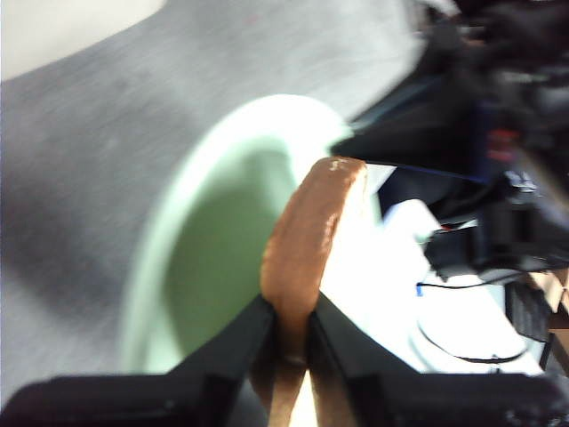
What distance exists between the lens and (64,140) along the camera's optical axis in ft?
1.05

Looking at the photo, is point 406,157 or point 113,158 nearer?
point 406,157

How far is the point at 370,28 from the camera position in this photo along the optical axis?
587 millimetres

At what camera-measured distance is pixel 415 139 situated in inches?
8.33

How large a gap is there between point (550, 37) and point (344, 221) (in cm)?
16.0

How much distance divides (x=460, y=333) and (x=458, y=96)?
413mm

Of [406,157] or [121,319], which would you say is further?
[121,319]

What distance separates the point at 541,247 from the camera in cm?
43.0

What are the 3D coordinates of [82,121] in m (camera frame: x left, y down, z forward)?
(0.169, -0.075, 0.329)

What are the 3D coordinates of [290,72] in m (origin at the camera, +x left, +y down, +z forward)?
(0.001, -0.167, 0.476)

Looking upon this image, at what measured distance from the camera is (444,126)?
8.21 inches

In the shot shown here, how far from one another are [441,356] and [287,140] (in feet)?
1.29

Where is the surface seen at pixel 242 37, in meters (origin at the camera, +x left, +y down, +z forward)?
(0.054, -0.194, 0.445)

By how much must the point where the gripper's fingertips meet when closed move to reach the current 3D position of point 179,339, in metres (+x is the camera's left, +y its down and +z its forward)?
(0.057, 0.037, 0.074)

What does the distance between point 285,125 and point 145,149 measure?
0.17 metres

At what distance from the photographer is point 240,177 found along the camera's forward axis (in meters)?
0.23

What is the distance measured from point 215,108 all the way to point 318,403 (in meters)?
0.34

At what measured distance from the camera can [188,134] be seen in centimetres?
37.7

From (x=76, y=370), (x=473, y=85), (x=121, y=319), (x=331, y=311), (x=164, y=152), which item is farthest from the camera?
(x=164, y=152)

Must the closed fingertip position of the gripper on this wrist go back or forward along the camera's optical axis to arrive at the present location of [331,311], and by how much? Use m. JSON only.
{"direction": "back", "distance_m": 0.025}

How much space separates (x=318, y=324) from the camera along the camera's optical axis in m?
0.10

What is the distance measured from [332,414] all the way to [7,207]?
0.30 meters

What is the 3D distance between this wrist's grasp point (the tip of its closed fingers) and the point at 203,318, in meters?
0.10

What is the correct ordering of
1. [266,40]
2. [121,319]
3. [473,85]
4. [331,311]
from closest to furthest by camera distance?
[331,311] < [473,85] < [121,319] < [266,40]

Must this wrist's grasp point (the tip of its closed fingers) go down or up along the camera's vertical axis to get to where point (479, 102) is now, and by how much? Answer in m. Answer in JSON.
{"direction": "up", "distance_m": 0.082}

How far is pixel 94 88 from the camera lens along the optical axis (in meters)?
0.34

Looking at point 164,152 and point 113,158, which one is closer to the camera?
point 113,158
